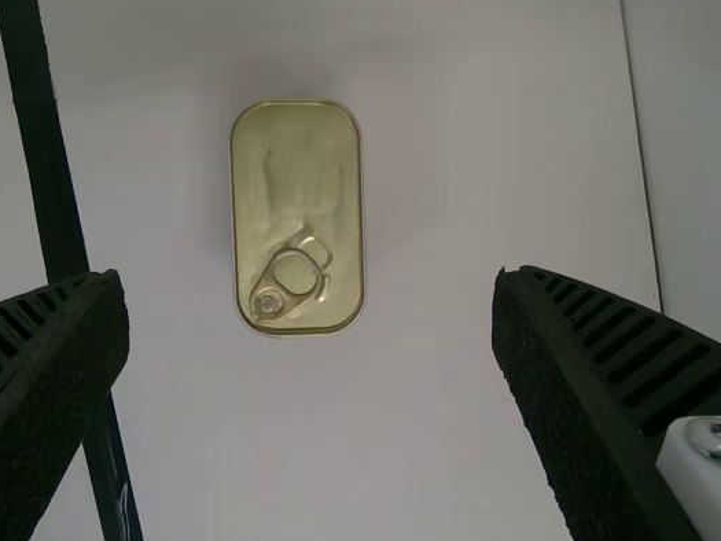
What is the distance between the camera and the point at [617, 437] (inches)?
2.7 inches

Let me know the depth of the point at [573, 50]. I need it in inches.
11.5 inches

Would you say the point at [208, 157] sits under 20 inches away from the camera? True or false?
true

